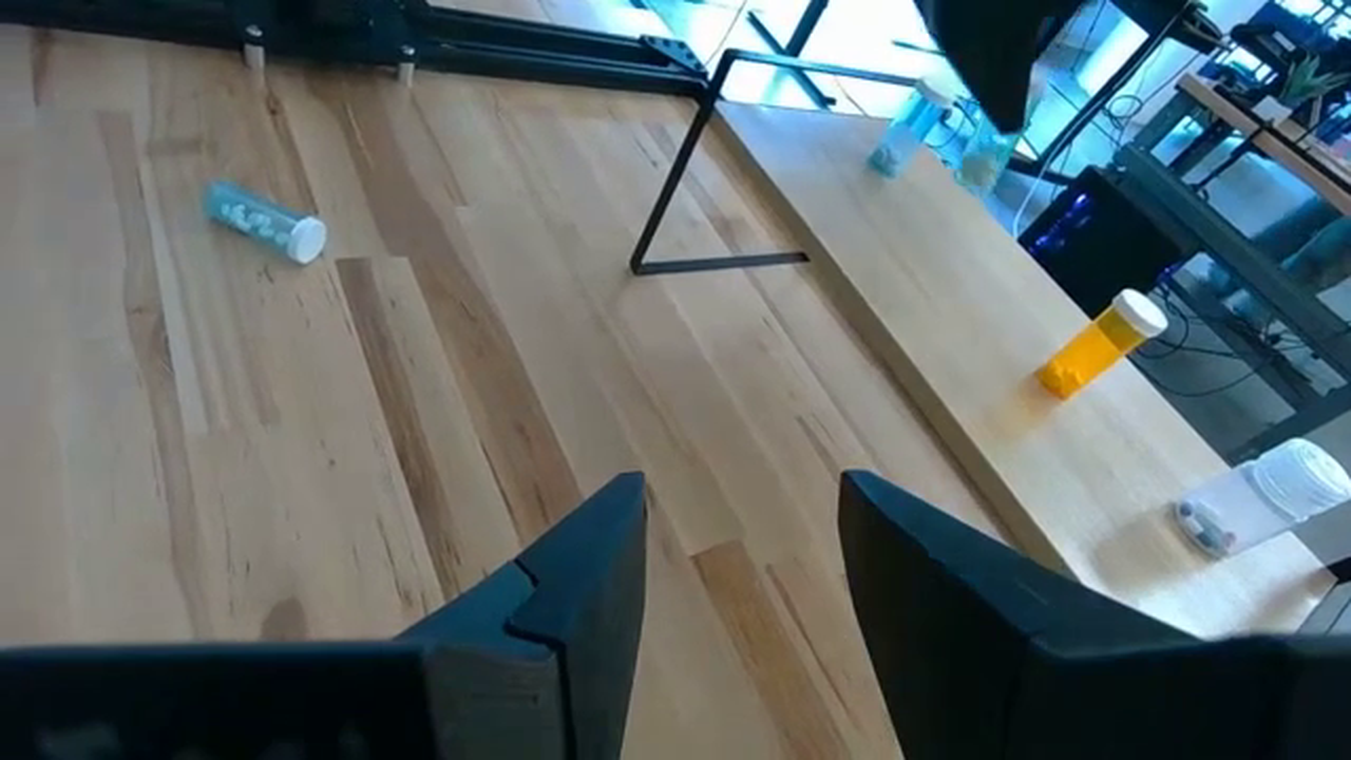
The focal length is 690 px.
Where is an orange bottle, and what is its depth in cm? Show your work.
Position in the image: (1132, 319)
Endpoints: (1054, 394), (1151, 303)
Apparent size = sqrt((1151 - 1054)**2 + (394 - 303)**2) = 133 px
Actual size ~ 6.4 cm
Distance from the camera = focal length * actual size / apparent size = 690 * 6.4 / 133 = 33.2 cm
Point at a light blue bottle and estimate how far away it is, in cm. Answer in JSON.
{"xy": [288, 231], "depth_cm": 39.6}
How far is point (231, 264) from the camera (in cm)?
38.6
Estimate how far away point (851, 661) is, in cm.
38.9
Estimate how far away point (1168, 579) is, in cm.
31.0
